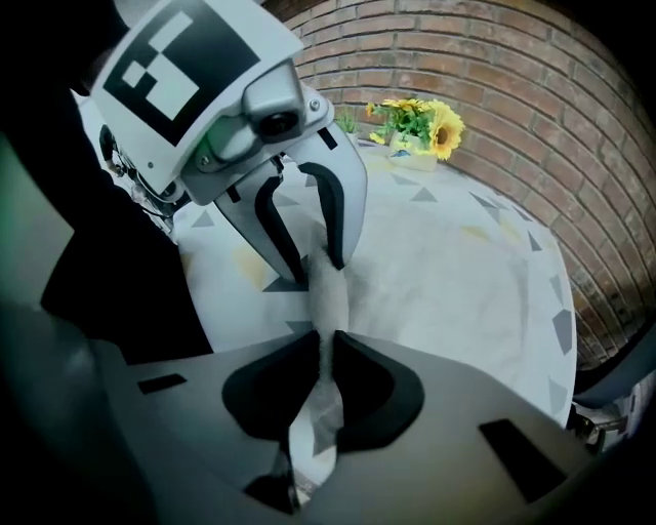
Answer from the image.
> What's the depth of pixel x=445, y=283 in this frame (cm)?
Approximately 14.2 cm.
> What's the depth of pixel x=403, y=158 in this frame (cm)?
Approximately 30.4 cm.
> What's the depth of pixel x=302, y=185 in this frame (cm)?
Approximately 27.7 cm.
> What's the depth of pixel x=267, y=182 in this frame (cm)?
Approximately 8.6 cm.
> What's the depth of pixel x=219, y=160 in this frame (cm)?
Approximately 6.3 cm.
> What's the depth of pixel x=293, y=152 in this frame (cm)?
Approximately 8.0 cm.
